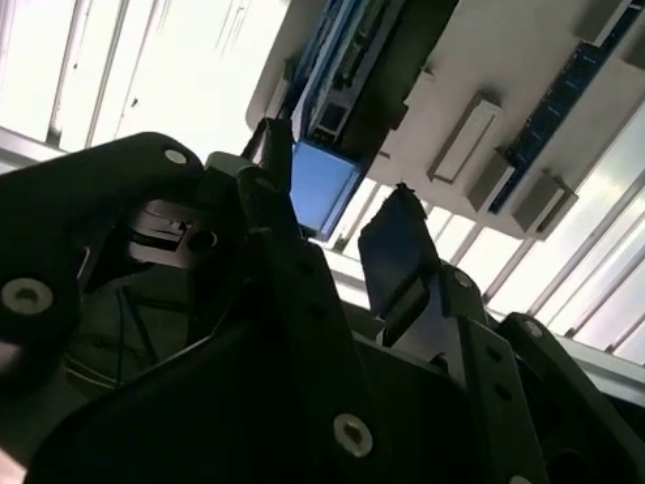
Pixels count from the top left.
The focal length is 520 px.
<question>From where this photo was taken, how far away is the surface at 253,13? Reply in plain English.</question>
<answer>Somewhere near 281 millimeters.</answer>
<question>is the camera less than 90 millimeters away from the surface at 334,162</question>
<answer>No.</answer>
<question>Under 70 millimeters from the camera, the surface at 131,175?</question>
<answer>No.</answer>
<question>Work out how far the surface at 468,85 is from the camera's viewpoint. Reply in plain English.</question>
<answer>It's about 297 millimeters away.</answer>
<question>the surface at 247,218 or the surface at 22,47 nearer to camera
Reply in plain English.</question>
<answer>The surface at 247,218 is nearer the lens.</answer>
